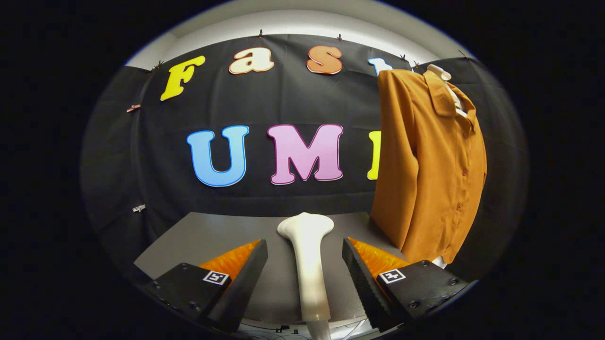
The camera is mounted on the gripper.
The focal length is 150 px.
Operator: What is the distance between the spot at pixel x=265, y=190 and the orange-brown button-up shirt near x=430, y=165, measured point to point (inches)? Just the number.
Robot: 26.8
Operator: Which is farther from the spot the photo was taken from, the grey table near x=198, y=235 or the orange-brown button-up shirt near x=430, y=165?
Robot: grey table
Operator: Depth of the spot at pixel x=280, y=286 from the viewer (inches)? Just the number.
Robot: 6.5
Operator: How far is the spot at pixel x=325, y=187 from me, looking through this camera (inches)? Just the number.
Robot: 31.2
